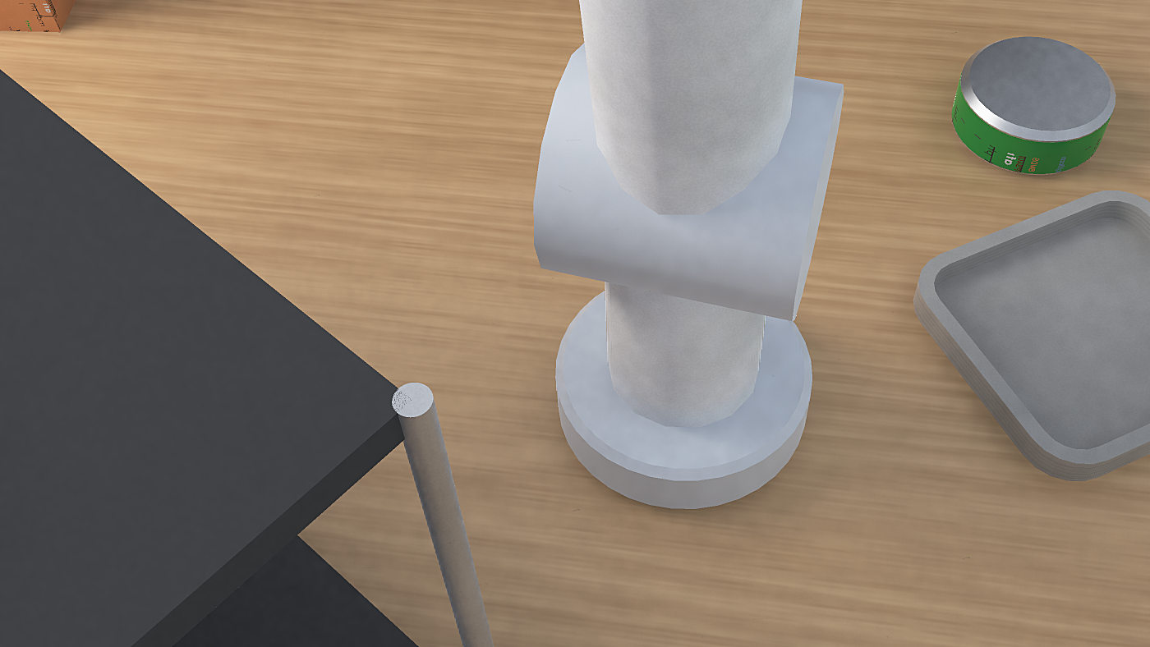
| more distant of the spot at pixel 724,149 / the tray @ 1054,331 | The tray @ 1054,331. |
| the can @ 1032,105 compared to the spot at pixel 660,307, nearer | The spot at pixel 660,307. |
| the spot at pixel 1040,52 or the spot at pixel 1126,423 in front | The spot at pixel 1126,423. |
